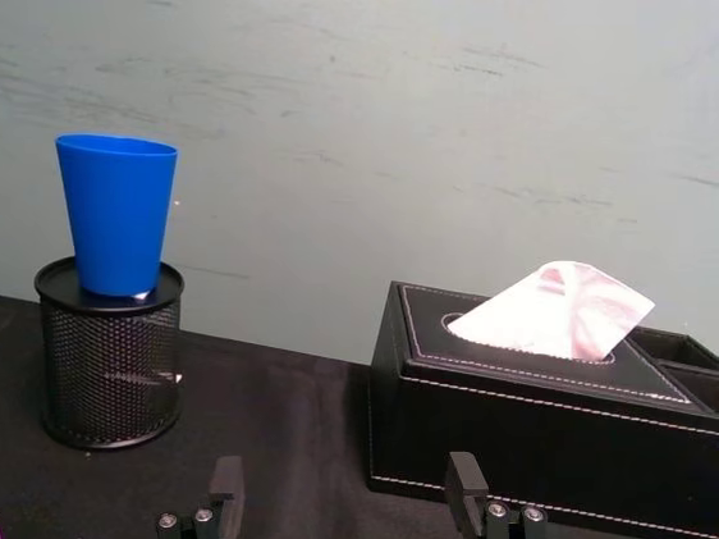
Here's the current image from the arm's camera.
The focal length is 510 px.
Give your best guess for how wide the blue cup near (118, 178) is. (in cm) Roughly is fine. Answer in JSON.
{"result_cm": 5}
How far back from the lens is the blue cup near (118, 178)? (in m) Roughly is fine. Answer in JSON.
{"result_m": 0.25}
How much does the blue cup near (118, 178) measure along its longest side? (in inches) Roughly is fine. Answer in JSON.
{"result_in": 4}
